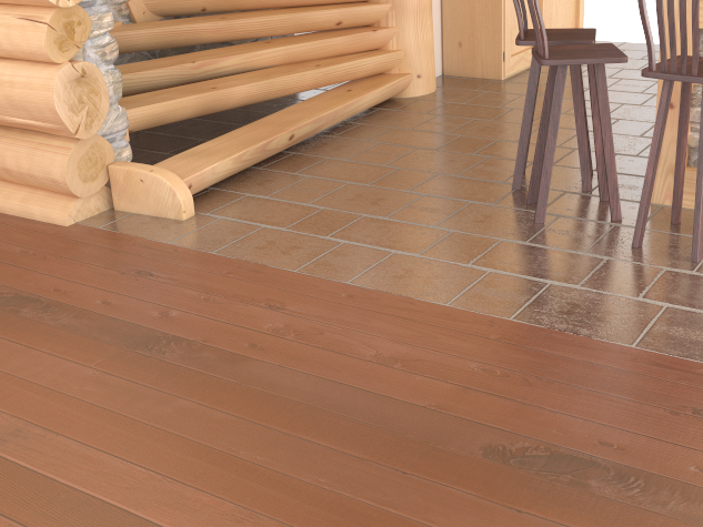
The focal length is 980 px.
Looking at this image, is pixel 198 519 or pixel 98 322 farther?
pixel 98 322

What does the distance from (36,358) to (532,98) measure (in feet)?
9.81

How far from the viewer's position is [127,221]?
215 inches

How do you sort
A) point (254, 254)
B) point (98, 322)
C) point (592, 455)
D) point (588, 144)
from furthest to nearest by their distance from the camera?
1. point (588, 144)
2. point (254, 254)
3. point (98, 322)
4. point (592, 455)

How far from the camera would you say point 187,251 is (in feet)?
16.4

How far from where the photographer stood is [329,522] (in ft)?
9.59

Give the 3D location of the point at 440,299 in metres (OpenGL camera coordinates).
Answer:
(0.39, -0.15, -4.31)

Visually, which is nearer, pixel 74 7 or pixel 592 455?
pixel 592 455

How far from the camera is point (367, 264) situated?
186 inches

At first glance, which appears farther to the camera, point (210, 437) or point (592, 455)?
point (210, 437)

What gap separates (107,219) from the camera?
5519 millimetres

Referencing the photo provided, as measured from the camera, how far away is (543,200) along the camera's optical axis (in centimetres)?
506

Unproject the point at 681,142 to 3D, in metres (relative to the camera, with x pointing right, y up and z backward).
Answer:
(1.60, 0.59, -4.75)

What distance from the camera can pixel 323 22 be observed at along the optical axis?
294 inches

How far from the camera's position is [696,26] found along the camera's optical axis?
415cm

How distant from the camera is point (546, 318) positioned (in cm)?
407

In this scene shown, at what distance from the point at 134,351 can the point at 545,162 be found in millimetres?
2283

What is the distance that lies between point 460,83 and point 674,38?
160 inches

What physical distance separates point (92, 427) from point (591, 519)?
1724 millimetres

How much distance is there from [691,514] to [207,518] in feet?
4.65

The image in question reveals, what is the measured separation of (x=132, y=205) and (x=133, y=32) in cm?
187

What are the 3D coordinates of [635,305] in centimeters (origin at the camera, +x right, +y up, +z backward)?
(120, -18, -415)

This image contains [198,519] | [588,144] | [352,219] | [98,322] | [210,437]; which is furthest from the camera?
[588,144]
